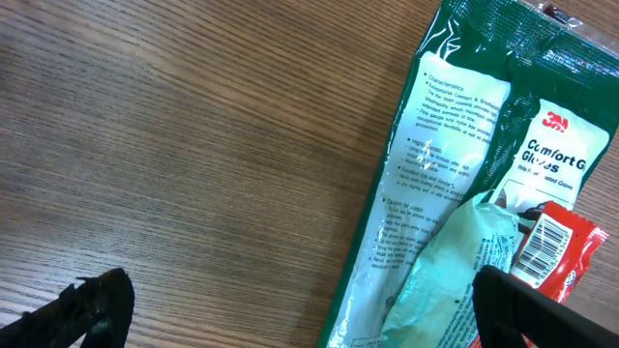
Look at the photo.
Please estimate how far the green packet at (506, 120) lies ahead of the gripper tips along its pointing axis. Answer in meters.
0.092 m.
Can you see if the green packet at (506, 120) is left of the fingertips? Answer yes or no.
No.
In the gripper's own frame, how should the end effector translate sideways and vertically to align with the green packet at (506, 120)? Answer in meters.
0.106 m to the right, 0.025 m up.
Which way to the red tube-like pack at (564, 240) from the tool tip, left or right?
Right.
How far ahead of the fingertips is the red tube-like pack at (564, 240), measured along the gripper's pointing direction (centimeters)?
4.6 cm.
